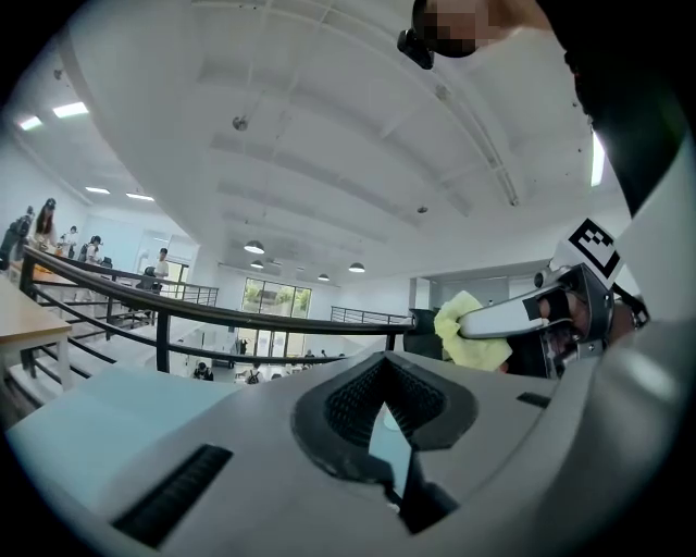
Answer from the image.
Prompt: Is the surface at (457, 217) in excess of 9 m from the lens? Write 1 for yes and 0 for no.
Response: 0

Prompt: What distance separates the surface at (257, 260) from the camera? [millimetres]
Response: I'd estimate 6440 mm.

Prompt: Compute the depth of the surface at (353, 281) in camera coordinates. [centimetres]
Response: It's about 684.6 cm away.

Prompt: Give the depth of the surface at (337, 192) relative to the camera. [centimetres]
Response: Depth: 370.7 cm.

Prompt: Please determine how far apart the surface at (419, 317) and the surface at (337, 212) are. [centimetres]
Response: About 411.2 cm apart.

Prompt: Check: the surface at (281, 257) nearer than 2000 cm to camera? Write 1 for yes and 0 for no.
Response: 1

